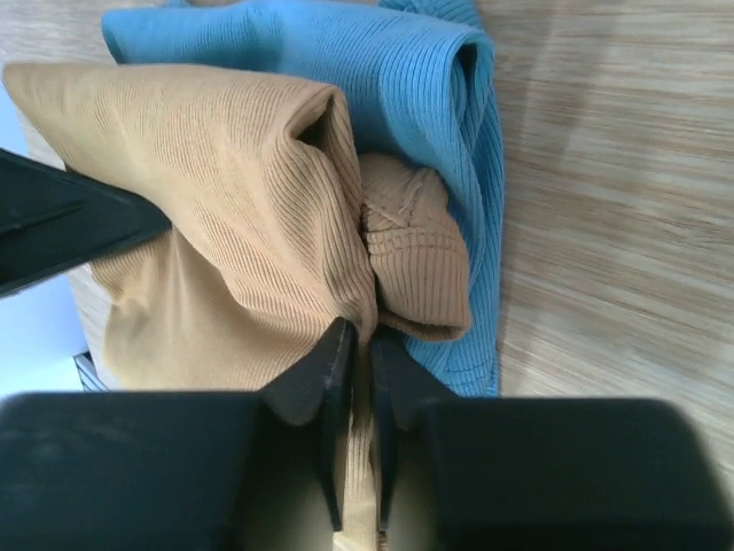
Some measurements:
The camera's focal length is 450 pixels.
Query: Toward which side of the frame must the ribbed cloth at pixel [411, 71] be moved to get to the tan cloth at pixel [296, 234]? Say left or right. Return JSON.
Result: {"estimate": "left"}
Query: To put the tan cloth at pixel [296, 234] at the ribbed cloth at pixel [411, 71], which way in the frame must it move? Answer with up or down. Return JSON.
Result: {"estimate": "up"}
